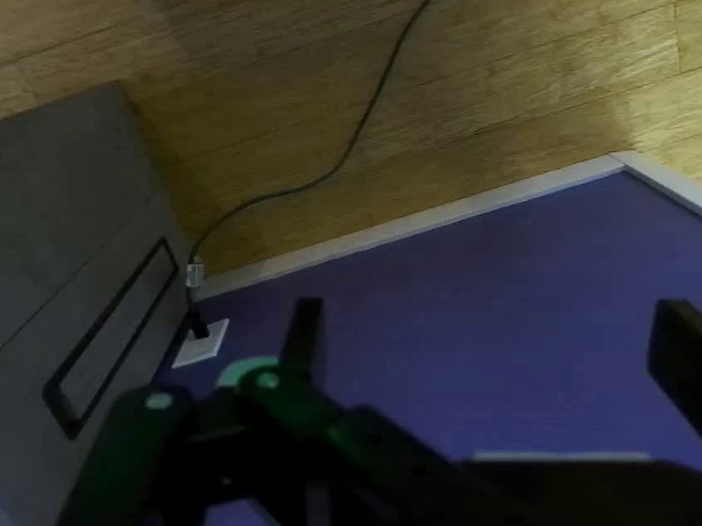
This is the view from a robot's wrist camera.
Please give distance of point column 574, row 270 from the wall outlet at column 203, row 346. Looks like 62.5 centimeters.
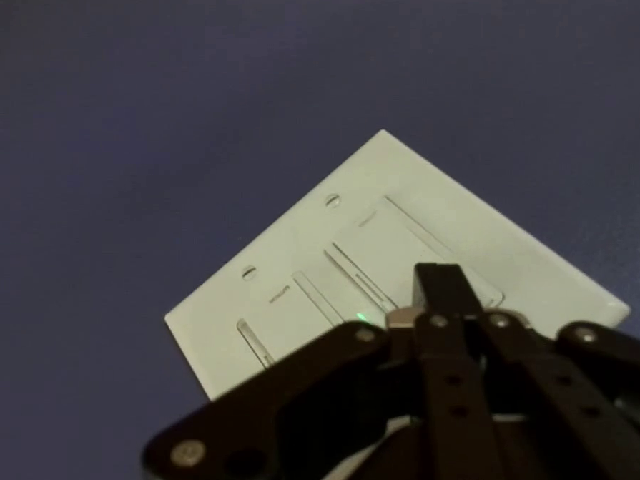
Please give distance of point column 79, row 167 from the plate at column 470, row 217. Looks like 22.0 centimeters.
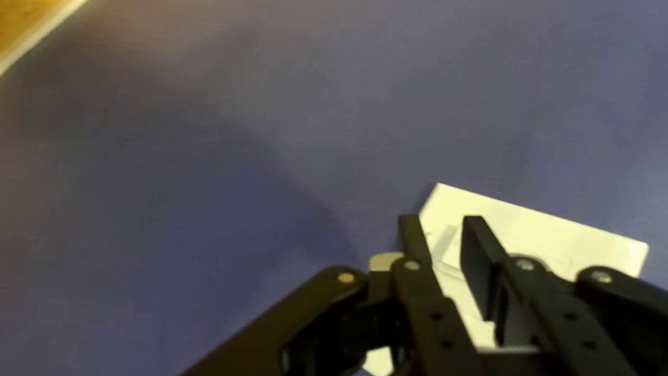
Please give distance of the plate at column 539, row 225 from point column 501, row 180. Looks like 4.1 centimeters.
